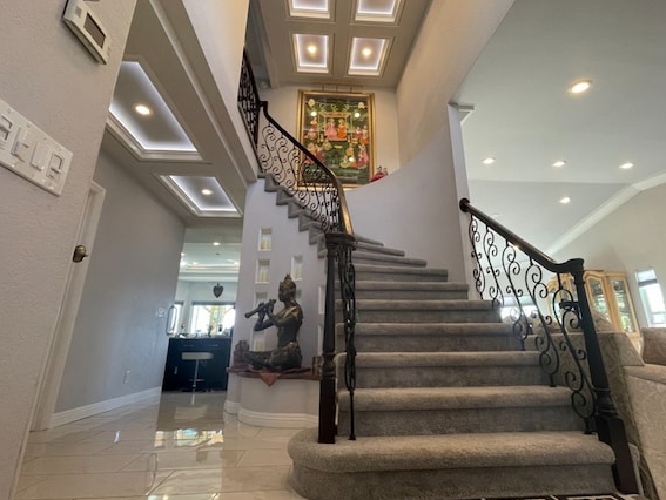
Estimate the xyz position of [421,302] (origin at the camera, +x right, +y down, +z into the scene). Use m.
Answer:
(0.78, 0.45, 2.74)

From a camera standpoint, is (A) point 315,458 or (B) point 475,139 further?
(B) point 475,139

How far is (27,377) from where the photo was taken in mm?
904

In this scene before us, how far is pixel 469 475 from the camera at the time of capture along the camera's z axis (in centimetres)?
143

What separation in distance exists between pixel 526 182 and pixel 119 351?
639 cm

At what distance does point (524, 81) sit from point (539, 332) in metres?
2.43

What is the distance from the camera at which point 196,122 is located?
3.26m

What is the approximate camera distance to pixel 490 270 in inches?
118

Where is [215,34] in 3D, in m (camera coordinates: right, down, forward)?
(-1.06, -1.97, 2.89)

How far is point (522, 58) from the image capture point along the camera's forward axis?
2.76 m

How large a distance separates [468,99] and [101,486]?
426 cm

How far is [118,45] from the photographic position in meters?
1.22

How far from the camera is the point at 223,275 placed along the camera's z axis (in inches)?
446

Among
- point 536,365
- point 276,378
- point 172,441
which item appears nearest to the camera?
point 536,365

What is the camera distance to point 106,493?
1.65 m

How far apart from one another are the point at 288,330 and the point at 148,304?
2.72 metres

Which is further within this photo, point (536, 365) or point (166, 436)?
point (166, 436)

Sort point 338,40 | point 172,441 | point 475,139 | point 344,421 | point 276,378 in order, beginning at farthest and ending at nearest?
point 338,40 → point 475,139 → point 276,378 → point 172,441 → point 344,421

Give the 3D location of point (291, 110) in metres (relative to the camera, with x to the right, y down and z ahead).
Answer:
(-0.80, -2.77, 6.27)

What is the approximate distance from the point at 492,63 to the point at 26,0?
327cm

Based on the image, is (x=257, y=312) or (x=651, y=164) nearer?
(x=257, y=312)

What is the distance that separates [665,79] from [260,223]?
4.51 m

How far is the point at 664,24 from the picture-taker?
231cm
